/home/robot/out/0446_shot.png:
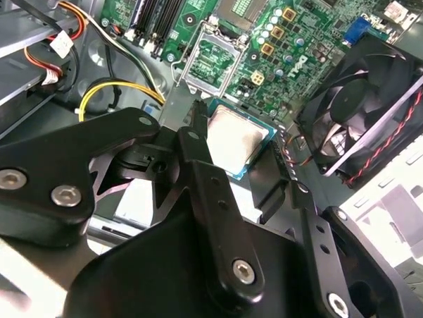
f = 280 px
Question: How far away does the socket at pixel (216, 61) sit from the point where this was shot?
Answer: approx. 29.4 centimeters

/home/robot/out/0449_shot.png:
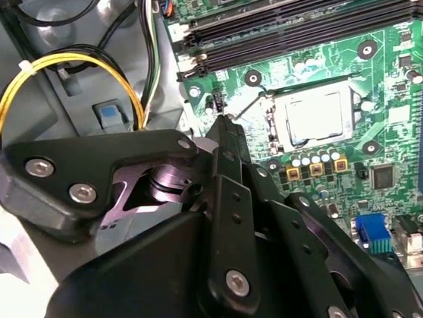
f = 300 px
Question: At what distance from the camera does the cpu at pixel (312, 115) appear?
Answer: approx. 21.7 centimeters

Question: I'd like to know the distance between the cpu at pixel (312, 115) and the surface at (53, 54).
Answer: approx. 17.0 centimeters

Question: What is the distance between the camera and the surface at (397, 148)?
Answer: approx. 23.1 centimeters

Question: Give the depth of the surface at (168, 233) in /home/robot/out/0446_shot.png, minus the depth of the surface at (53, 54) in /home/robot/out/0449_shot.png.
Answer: -8.4 centimeters

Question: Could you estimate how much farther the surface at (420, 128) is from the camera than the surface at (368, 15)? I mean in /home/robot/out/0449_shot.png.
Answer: approx. 3.8 centimeters

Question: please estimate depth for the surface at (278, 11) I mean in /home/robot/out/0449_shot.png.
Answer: approx. 18.4 centimeters

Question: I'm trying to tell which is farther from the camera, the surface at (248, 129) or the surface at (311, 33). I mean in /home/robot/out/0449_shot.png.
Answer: the surface at (248, 129)

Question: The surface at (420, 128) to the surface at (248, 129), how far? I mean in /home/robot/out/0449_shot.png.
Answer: approx. 12.4 centimeters

